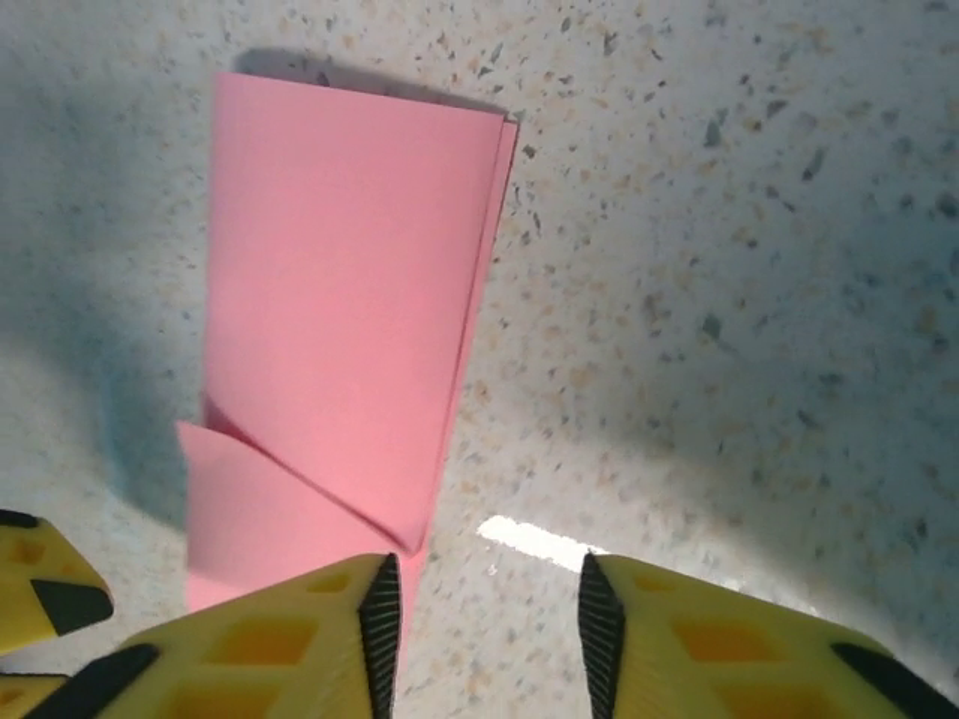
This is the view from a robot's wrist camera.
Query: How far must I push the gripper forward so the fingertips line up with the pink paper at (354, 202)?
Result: 7.9 cm
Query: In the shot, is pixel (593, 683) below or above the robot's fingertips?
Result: Below
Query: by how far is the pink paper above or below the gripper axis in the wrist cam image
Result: Up by 4.4 cm
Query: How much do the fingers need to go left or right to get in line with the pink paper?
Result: Left by 3.3 cm
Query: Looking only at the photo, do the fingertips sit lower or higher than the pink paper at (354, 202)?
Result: Lower
